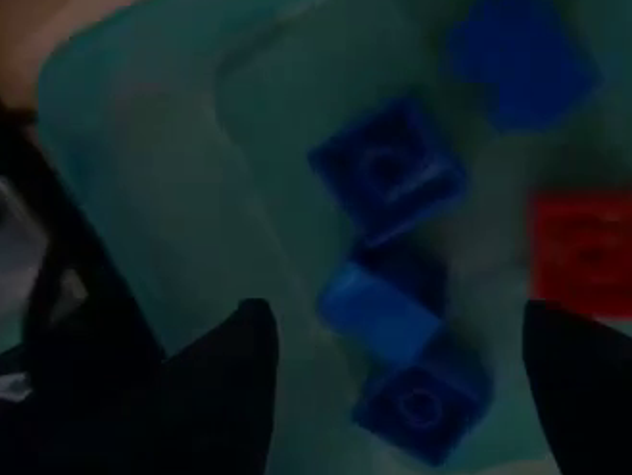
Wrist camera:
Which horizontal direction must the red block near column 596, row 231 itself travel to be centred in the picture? left
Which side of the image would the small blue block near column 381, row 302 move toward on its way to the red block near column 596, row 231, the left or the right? right
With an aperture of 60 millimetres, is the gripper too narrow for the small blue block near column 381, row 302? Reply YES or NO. NO.
